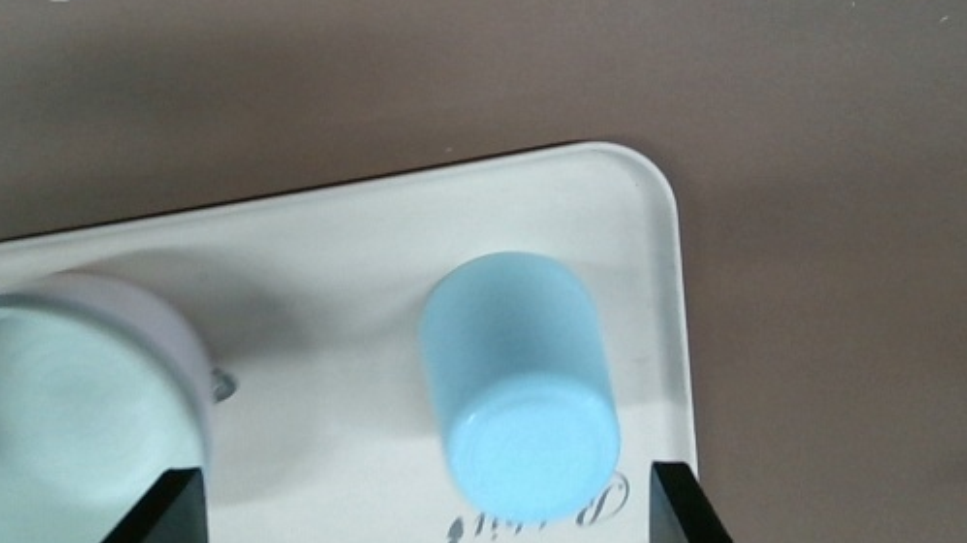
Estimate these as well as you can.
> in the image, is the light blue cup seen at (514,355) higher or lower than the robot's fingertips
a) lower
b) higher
b
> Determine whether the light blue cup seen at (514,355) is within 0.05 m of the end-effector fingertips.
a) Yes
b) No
b
